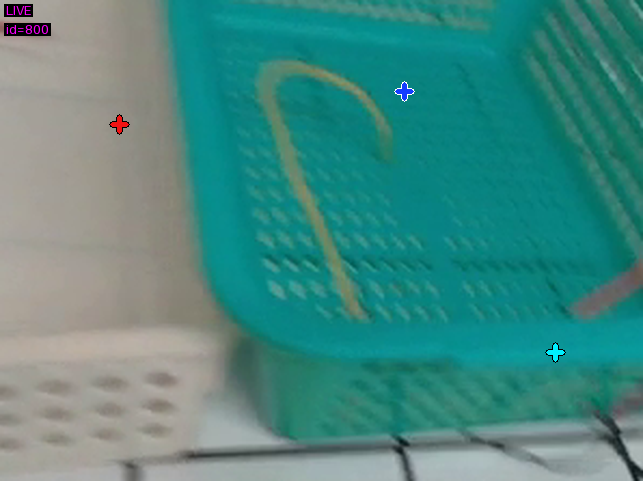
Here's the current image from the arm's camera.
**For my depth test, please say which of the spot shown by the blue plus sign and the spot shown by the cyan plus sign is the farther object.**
the spot shown by the blue plus sign

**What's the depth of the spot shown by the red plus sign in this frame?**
about 42.7cm

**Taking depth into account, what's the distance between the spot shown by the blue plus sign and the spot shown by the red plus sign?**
about 16.3cm

